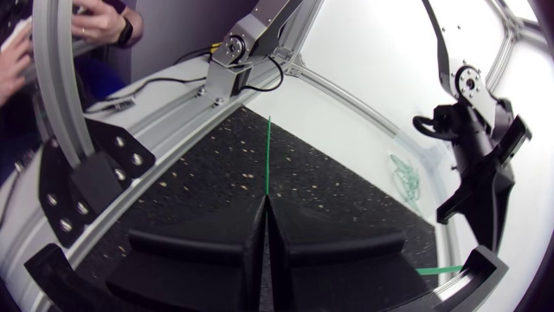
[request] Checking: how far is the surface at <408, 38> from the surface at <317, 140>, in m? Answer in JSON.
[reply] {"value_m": 0.500}
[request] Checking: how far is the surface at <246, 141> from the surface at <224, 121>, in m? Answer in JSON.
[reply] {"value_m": 0.056}
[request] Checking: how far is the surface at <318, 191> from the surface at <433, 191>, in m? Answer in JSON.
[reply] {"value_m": 0.383}
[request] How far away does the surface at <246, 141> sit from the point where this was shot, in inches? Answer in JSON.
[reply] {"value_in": 12.8}
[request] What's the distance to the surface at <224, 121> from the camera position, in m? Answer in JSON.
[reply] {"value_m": 0.340}
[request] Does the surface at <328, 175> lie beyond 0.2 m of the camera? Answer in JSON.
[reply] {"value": true}
